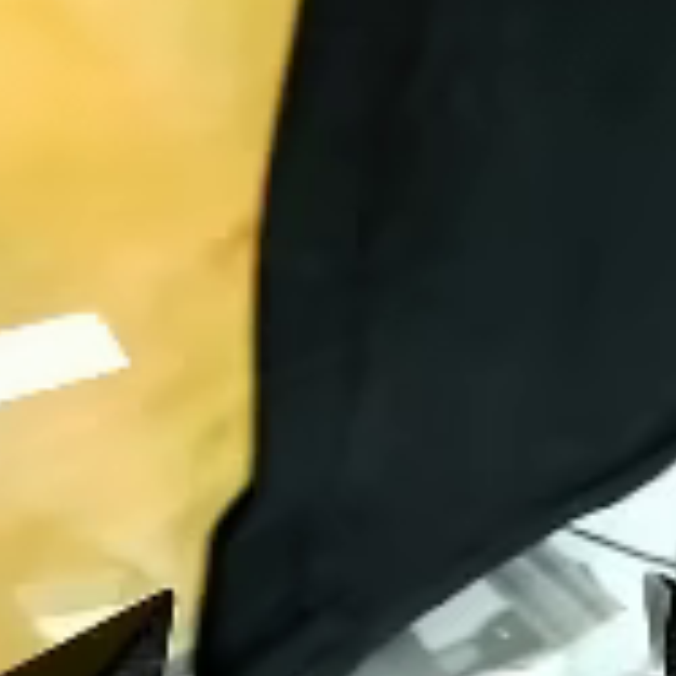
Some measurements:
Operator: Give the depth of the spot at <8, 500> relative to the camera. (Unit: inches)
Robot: Depth: 5.7 in.
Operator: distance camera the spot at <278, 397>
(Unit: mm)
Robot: Roughly 166 mm from the viewpoint.
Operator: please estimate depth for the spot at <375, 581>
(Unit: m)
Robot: The depth is 0.213 m.
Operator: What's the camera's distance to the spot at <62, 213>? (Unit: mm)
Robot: I'd estimate 127 mm.
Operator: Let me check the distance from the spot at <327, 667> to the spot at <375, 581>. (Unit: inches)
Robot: It comes to 0.7 in.
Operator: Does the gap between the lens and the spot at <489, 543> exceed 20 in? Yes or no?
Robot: no
